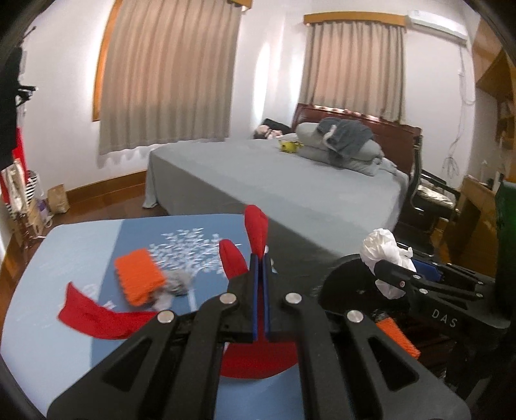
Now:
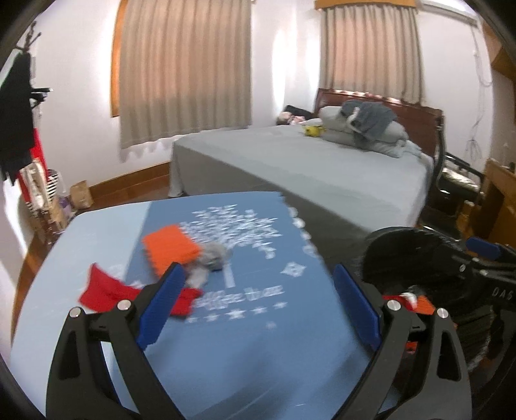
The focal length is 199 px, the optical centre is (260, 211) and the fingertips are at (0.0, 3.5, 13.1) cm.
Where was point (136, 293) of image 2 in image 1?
[108, 313]
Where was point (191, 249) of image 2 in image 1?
[158, 278]
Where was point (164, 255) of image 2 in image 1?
[133, 280]
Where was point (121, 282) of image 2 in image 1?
[95, 302]
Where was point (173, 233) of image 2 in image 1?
[142, 258]
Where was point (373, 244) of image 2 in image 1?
[333, 272]
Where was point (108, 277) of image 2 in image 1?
[83, 296]
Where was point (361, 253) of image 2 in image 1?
[321, 282]
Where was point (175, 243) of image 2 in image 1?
[143, 269]
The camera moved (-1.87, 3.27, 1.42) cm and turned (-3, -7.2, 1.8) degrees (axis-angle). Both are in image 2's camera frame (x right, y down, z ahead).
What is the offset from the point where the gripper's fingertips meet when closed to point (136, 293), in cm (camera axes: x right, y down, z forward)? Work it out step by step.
Match in image 1: (108, 313)
Lens distortion: too large to triangulate
Estimated depth ~ 20.8 cm
Right of the camera ~ -16.2 cm
Down from the camera ~ 10.6 cm
Offset = (right, down, depth) - fingertips = (-16.2, 10.6, 20.8) - (0.0, 3.5, 13.1) = (-16.2, 7.1, 7.7) cm
Between the fingers? no
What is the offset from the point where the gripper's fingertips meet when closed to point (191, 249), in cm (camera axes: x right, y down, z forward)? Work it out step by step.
Match in image 1: (158, 278)
Lens distortion: too large to triangulate
Estimated depth ~ 23.2 cm
Right of the camera ~ -8.4 cm
Down from the camera ~ 4.6 cm
Offset = (right, down, depth) - fingertips = (-8.4, 4.6, 23.2) - (0.0, 3.5, 13.1) = (-8.4, 1.1, 10.1) cm
Between the fingers? no
